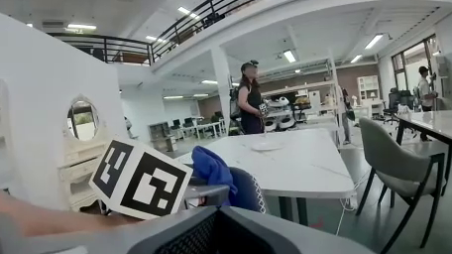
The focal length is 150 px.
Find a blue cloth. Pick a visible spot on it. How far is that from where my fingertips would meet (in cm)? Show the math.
Where the fingertips would meet: at (211, 209), depth ≈ 10.7 cm
Blue cloth: at (209, 167), depth ≈ 27.2 cm
Ahead = object depth − fingertip depth = 27.2 − 10.7 = 16.5 cm
Right of the fingertips ≈ -1.3 cm
Down from the fingertips ≈ 0.0 cm
Distance = √(ahead² + right² + down²) = √(16.5² + (-1.3)² + 0.0²) = 16.6 cm
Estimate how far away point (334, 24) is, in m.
2.341
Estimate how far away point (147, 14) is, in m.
4.070
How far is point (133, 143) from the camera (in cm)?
13.1
